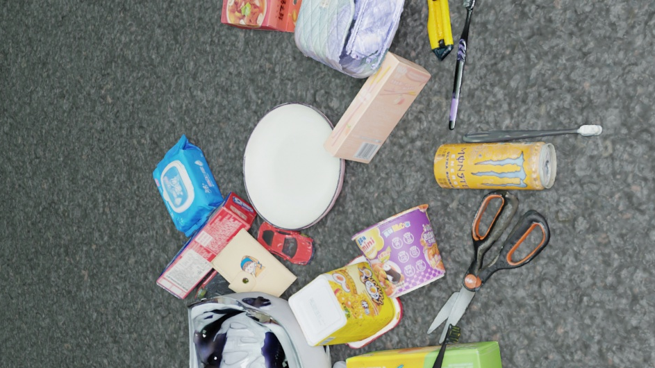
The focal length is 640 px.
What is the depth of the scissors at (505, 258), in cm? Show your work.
Edges: (516, 198), (438, 341)
True size across the line of sight ≈ 21.3 cm
Size in the image = √((516 − 438)² + (341 − 198)²) = 163 px
Distance = focal length × true size ÷ size in the image = 640 × 21.3 ÷ 163 = 83.6 cm
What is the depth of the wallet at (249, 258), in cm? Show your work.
Edges: (225, 246), (280, 296)
True size across the line of sight ≈ 11.6 cm
Size in the image = √((280 − 225)² + (296 − 246)²) = 74 px
Distance = focal length × true size ÷ size in the image = 640 × 11.6 ÷ 74 = 100.3 cm
